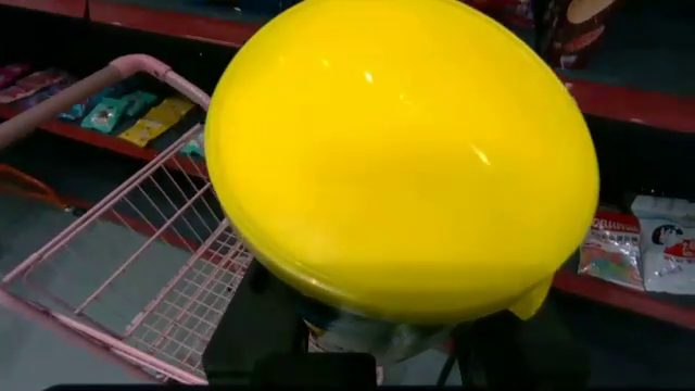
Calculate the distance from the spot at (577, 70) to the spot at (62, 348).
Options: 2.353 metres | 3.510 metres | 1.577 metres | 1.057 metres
1.577 metres
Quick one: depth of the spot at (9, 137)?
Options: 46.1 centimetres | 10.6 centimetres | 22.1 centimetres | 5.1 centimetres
46.1 centimetres
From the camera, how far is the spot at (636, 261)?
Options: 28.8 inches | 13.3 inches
28.8 inches
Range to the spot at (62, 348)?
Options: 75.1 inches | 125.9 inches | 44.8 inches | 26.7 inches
44.8 inches
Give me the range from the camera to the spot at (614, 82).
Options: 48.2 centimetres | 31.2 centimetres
48.2 centimetres
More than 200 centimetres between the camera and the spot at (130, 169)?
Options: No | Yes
No
